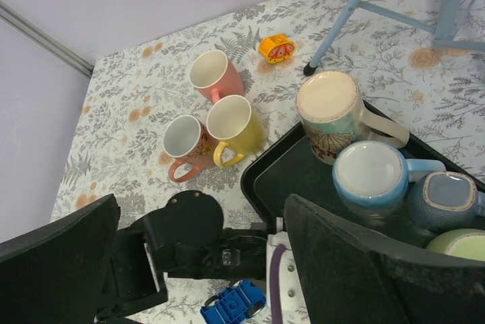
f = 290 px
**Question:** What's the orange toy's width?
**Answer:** 0.056 m.

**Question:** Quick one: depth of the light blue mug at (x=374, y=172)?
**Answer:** 0.346 m.

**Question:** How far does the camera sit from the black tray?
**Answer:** 0.497 m.

